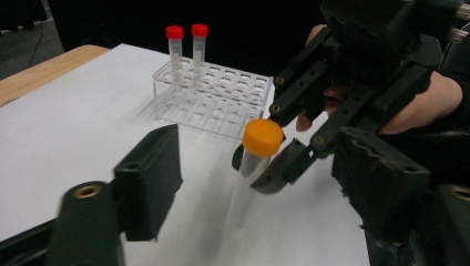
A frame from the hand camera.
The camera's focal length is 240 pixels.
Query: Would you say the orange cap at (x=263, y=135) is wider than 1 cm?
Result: Yes
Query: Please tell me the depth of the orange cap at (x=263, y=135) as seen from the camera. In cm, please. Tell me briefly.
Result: Around 13 cm.
